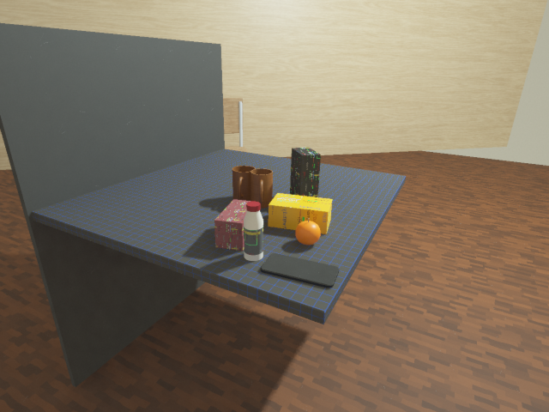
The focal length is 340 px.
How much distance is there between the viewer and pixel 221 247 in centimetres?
82.5

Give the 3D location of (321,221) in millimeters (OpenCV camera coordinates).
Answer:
(121, 39, 894)

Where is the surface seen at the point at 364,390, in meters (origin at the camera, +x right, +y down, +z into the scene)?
(0.331, 0.678, 1.272)

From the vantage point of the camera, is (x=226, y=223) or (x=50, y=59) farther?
(x=50, y=59)

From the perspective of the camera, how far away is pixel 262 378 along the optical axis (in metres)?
1.31

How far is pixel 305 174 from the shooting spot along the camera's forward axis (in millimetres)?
1057

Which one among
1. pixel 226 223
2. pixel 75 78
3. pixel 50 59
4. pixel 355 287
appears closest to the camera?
pixel 226 223

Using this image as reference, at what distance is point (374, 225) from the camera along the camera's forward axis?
3.157 feet

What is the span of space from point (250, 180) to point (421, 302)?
3.960 ft

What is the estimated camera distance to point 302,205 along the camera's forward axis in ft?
3.00

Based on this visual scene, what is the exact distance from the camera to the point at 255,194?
105.0cm

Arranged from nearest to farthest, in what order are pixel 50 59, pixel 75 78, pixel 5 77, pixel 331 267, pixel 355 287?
pixel 331 267, pixel 5 77, pixel 50 59, pixel 75 78, pixel 355 287

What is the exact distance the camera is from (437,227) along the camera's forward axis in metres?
2.57

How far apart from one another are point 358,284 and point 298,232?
46.75 inches

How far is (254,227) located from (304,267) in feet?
0.45

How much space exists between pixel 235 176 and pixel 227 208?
0.741ft

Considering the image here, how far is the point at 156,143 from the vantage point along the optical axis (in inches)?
54.23

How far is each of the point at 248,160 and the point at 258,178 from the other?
578 mm

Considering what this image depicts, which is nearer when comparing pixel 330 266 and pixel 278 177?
pixel 330 266

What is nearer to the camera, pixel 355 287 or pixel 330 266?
pixel 330 266

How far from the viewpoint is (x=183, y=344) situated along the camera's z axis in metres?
1.46

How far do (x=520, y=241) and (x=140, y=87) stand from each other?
2558mm

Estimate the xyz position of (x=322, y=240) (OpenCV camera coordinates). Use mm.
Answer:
(123, 88, 872)
